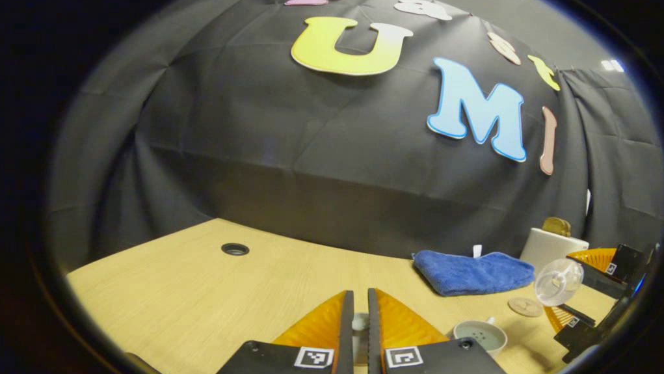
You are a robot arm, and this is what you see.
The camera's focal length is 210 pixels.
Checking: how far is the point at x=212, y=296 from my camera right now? Close to 7.6 in.
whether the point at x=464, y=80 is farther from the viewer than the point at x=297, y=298 yes
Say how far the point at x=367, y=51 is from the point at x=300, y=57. Estimated: 7.6 in.
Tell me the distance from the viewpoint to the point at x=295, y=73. Approximately 18.9 in.
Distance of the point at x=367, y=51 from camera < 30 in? yes
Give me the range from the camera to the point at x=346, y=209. I'd say 19.8 in.
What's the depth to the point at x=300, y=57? About 18.4 in.
